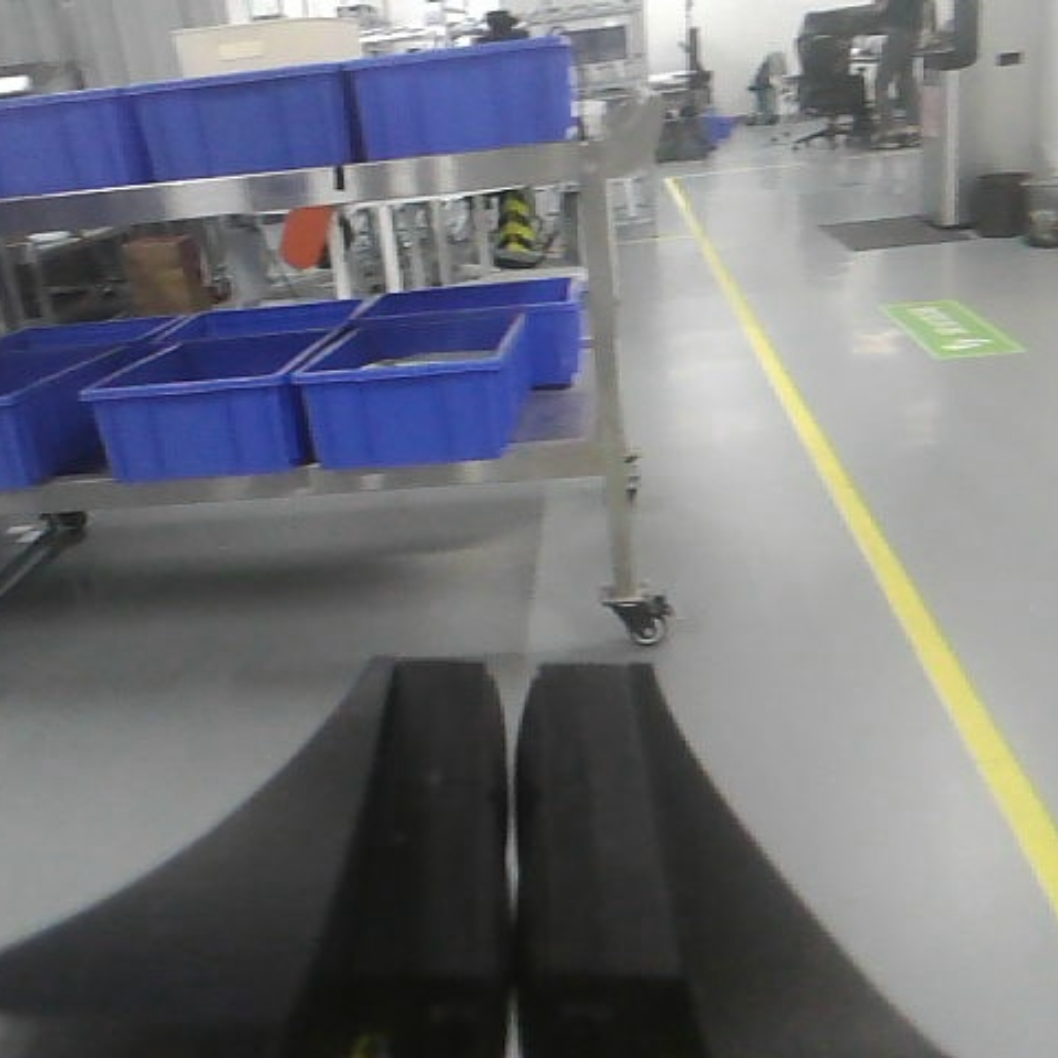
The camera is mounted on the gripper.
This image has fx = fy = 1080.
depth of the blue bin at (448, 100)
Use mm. That's 1701 mm.
